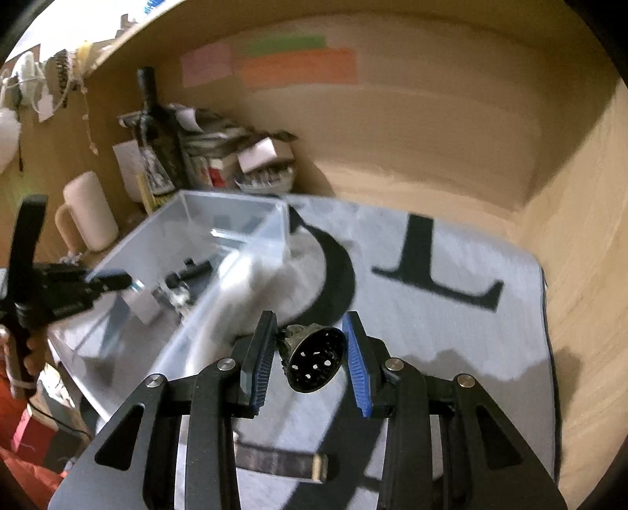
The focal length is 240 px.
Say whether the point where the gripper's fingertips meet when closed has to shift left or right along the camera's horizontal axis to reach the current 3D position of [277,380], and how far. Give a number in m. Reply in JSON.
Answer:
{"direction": "left", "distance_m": 0.027}

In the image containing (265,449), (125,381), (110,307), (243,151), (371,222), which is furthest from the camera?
(243,151)

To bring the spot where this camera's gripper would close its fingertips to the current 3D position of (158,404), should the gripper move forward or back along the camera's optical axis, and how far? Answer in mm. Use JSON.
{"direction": "back", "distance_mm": 77}

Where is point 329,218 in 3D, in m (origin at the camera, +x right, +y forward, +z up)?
(0.033, 0.359, 0.063)

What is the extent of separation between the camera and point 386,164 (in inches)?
14.73

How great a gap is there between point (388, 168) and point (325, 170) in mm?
115

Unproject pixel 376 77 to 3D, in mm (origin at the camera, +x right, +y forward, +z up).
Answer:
(105, 283, 283)

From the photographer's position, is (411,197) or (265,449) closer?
(265,449)

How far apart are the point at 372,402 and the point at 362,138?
1.292 ft

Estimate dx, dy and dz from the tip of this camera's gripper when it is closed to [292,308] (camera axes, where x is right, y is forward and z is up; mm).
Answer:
(-17, 116, -13)

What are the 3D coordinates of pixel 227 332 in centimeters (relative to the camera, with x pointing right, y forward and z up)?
(-7.5, 21.1, -6.7)

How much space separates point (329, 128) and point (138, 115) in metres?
0.363

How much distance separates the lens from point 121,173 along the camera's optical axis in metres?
0.396

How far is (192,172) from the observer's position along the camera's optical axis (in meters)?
0.390

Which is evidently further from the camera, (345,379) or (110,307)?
(110,307)

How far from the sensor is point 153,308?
22.3cm

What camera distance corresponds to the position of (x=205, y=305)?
162 mm

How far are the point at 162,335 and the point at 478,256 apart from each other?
40.2 centimetres

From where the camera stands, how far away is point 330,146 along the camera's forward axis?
392mm

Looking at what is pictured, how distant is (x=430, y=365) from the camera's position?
186 millimetres

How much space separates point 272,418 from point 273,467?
0.142ft

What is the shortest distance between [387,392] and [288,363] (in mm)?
45

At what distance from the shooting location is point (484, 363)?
17.5 centimetres

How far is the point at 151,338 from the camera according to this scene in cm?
21.4

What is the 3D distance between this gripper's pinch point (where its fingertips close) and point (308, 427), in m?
0.096

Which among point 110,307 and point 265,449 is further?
point 110,307

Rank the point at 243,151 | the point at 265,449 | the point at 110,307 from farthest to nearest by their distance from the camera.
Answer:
the point at 243,151
the point at 110,307
the point at 265,449
